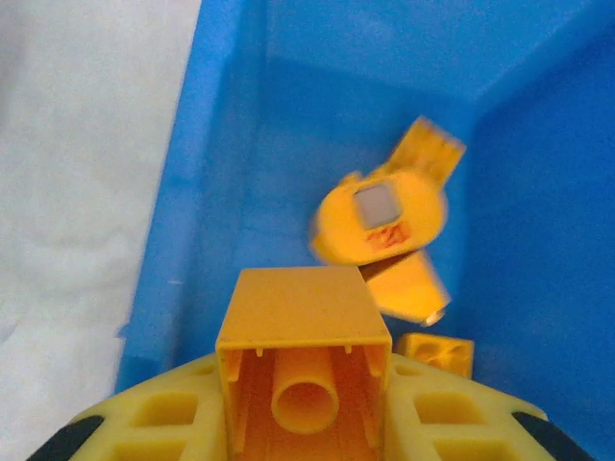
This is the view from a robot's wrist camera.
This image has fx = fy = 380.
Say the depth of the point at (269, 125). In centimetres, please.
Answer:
21.1 cm
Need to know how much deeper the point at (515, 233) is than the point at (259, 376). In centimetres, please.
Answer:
8.0 cm
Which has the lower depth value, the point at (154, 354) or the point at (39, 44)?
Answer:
The point at (154, 354)
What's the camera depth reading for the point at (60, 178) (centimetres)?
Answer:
19.4 cm
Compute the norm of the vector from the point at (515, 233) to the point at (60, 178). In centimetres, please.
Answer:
22.5 cm
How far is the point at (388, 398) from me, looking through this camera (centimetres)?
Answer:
7.1 cm
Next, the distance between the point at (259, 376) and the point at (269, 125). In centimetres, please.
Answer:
15.4 cm
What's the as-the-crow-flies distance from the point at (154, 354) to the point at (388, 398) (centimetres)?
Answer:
5.4 cm
